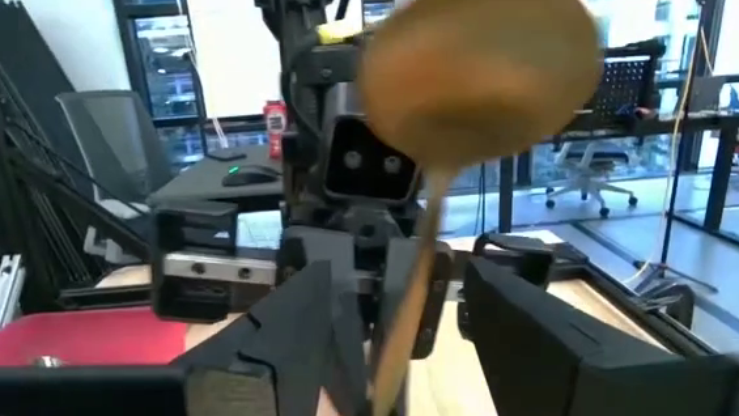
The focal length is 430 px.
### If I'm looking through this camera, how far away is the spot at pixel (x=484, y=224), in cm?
That's 288.3 cm.

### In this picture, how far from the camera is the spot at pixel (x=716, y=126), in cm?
224.8 cm or so.

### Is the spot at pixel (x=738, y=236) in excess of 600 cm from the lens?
No.

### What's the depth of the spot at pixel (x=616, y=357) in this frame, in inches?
2.3 in from the camera.

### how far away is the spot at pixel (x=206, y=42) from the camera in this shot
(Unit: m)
Estimated at 2.858 m.

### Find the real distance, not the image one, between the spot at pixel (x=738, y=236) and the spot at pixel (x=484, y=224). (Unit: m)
I'd say 1.521 m.

